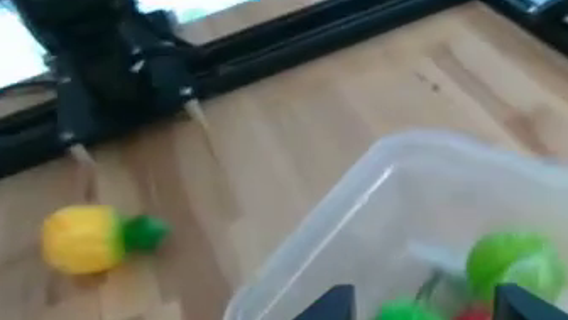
<question>How far is the spot at pixel x=298, y=148 from where the picture was taken? Answer in mm. Return JSON.</question>
<answer>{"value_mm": 459}</answer>
<question>Give the 3D distance separating the spot at pixel x=5, y=141 and the spot at pixel x=298, y=148. Answer in mm. Return JSON.</question>
<answer>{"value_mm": 269}</answer>
<question>For this image, determine the depth of the spot at pixel x=484, y=314. Answer in mm. Return JSON.</question>
<answer>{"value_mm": 269}</answer>
<question>How far does the spot at pixel x=322, y=176 lie from the point of view of this shot? Answer in mm. Return JSON.</question>
<answer>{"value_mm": 425}</answer>
<question>How far off is the spot at pixel x=222, y=178 from whoever took this picture? Answer in mm. Return JSON.</question>
<answer>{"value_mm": 454}</answer>
<question>Guess how far the spot at pixel x=220, y=80 is from the lens. Answer in mm. Return JSON.</question>
<answer>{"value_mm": 549}</answer>
